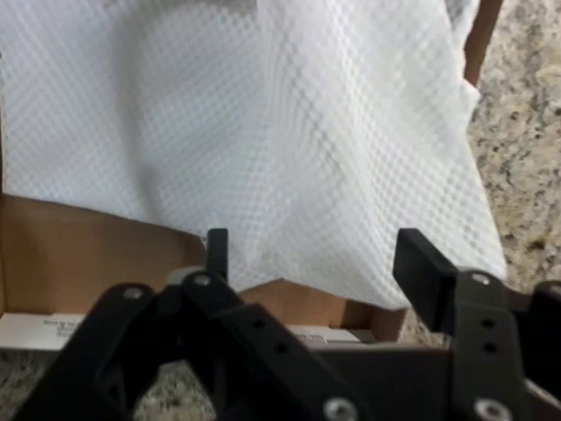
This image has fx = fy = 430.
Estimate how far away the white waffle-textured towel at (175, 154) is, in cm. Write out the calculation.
Physical size ≈ 30.7 cm
Edge pixels: (2, 154), (470, 154)
Size in the image = 470 - 2 = 468 px
Depth = focal length × physical size / size in the image = 430 × 30.7 / 468 = 28.2 cm
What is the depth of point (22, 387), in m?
0.348
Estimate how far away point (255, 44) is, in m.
0.243
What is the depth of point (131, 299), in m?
0.111
